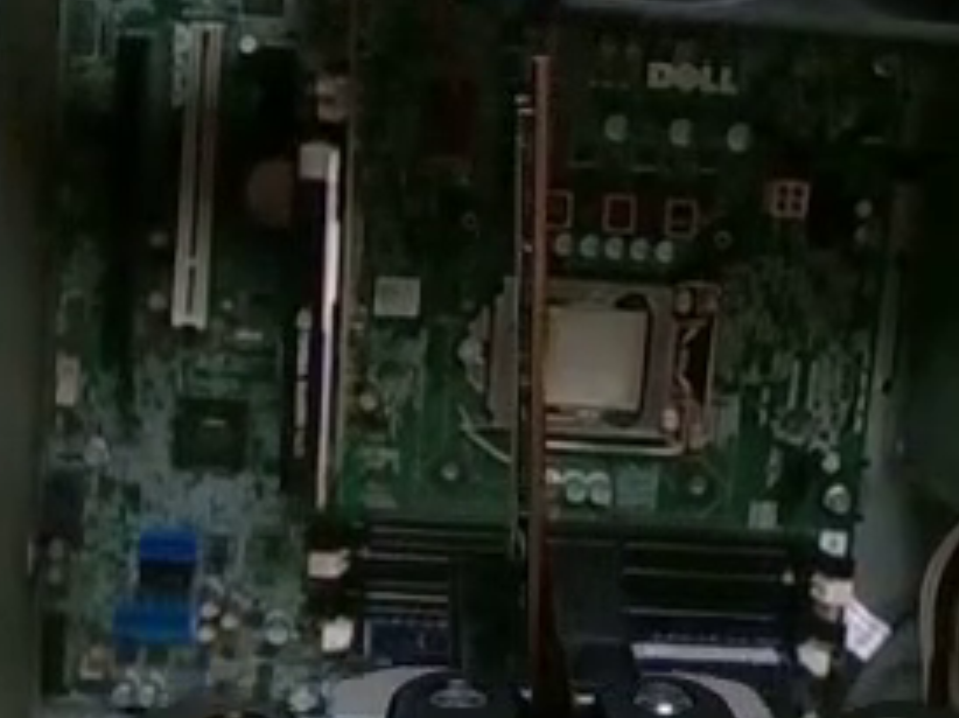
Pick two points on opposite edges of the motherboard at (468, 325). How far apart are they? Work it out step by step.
True size: about 24.5 cm
Endpoints: (57, 308), (879, 342)
Size in the image = sqrt((879 - 57)^2 + (342 - 308)^2) = 823 px
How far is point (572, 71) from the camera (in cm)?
40.2
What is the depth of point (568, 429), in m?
0.411
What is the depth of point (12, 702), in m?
0.386
